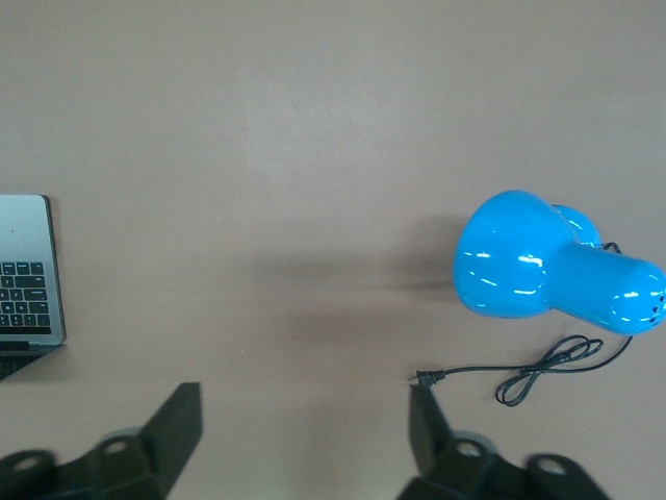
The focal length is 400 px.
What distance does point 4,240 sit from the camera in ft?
1.774

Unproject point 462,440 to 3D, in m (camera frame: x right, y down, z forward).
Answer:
(0.036, 0.053, 0.113)

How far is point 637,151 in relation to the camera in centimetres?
53.6

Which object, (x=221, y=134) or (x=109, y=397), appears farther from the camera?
(x=109, y=397)

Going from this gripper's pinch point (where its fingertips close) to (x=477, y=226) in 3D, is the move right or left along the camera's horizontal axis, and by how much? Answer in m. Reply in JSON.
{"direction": "right", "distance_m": 0.125}

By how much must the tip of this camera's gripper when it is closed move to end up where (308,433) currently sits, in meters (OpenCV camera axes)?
(-0.030, 0.213, 0.438)

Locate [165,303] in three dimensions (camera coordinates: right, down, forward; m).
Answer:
(-0.239, 0.073, 0.566)

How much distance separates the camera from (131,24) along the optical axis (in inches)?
19.93

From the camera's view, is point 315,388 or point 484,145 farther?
point 315,388

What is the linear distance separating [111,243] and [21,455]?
0.504 meters

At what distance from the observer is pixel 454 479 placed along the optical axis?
9.5 cm

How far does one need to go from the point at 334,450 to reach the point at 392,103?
50.6 centimetres

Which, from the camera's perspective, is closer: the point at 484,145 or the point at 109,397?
the point at 484,145

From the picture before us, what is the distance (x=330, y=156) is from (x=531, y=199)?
10.90 inches

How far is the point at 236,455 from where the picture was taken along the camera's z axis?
1.989 feet

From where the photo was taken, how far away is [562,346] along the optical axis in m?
0.581

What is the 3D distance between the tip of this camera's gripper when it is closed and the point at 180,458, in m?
0.053

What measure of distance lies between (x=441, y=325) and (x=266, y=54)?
43.5cm

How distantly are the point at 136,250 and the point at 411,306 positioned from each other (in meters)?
0.390

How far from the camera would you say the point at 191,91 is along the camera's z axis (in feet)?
1.705

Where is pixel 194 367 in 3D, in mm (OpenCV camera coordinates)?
(-205, 168, 582)

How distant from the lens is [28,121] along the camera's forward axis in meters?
0.525

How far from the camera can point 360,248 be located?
1.822 ft

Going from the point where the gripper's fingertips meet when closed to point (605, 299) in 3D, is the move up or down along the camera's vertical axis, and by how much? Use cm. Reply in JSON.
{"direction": "up", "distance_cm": 2.8}

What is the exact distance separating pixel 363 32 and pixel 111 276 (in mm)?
471
